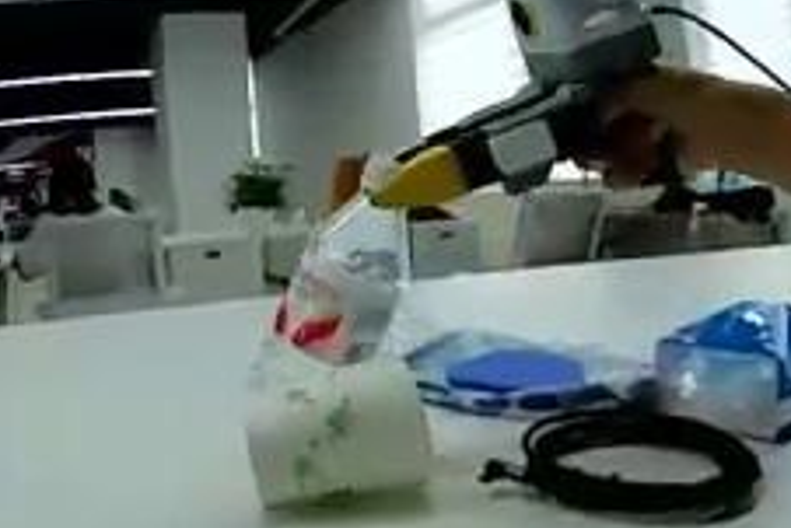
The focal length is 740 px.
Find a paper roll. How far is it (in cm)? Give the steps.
Pixel: (330, 431)
Endpoints: (251, 443), (424, 417)
Apparent size = √((424 − 251)² + (443 − 417)²) = 175 px
Physical size ≈ 8.2 cm
Distance = focal length × physical size ÷ apparent size = 740 × 8.2 ÷ 175 = 34.7 cm
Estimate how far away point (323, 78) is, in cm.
621.9
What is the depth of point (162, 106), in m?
5.735
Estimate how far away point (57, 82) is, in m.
5.590
